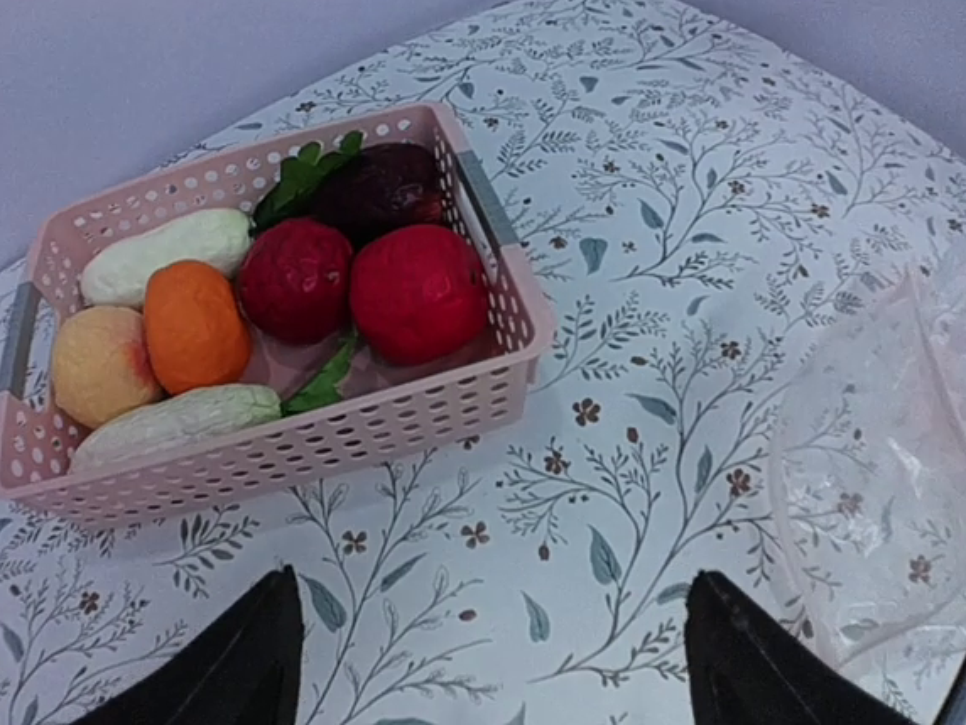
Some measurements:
Would cropping away the right half of this picture keep the yellow-orange fruit at pixel (x=100, y=369) in view?

yes

If the robot kept only the right half of the image, would the yellow-orange fruit at pixel (x=100, y=369) still be visible?

no

A tight bounding box around the big red round toy fruit at pixel (x=419, y=303) must grow to also include the orange at pixel (x=195, y=327). Which side edge has to be pushed outward, the left or right one?

left

If a crop box centered on the orange at pixel (x=195, y=327) were slid until it was centered on the big red round toy fruit at pixel (x=419, y=303), would it slide left or right?

right

